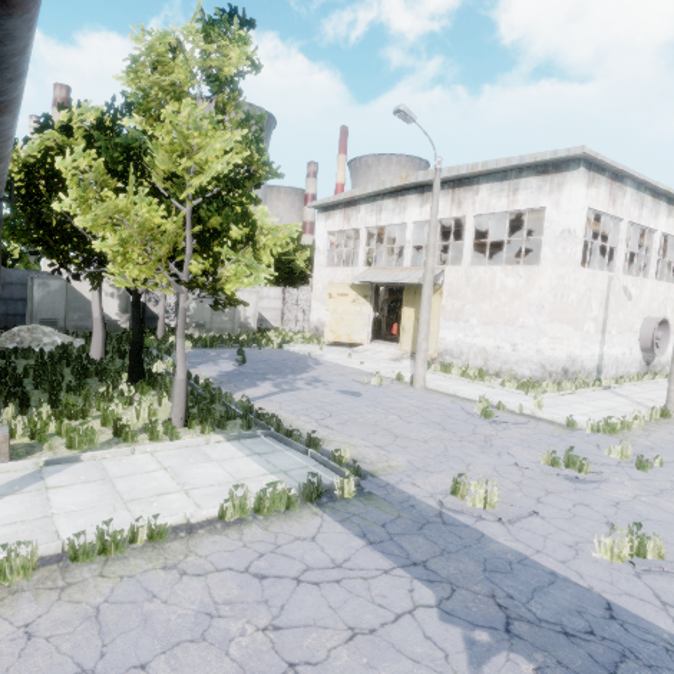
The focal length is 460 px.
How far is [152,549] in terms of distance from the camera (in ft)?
19.5

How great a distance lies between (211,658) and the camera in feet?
14.3

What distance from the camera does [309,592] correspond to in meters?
5.49

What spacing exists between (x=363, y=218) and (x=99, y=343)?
18.5 metres

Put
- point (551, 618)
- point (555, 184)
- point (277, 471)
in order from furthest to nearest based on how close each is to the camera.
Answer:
point (555, 184) > point (277, 471) > point (551, 618)

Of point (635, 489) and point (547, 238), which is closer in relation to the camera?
point (635, 489)

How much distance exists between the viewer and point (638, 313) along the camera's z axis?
25479 millimetres

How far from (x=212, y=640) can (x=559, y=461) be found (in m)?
9.06

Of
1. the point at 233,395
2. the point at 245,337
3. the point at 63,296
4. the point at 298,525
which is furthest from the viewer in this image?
the point at 245,337

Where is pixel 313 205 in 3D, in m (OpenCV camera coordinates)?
(-1.88, -9.77, 33.80)

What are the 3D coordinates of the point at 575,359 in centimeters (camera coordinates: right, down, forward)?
(1061, 97, 2179)

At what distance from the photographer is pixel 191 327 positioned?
29.9 meters

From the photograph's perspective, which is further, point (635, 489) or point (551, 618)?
point (635, 489)

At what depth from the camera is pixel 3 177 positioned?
634 cm

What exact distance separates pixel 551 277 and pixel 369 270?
11299 mm

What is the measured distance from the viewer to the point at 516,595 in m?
5.94

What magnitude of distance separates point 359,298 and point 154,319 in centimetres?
1476

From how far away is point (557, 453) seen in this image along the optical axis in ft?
38.9

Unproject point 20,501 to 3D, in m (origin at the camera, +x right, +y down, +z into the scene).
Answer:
(-4.92, 2.55, 6.76)

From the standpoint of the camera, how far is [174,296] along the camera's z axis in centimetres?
3265

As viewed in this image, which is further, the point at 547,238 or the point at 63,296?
the point at 63,296

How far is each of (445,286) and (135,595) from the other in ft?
74.3

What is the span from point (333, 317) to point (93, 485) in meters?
23.0
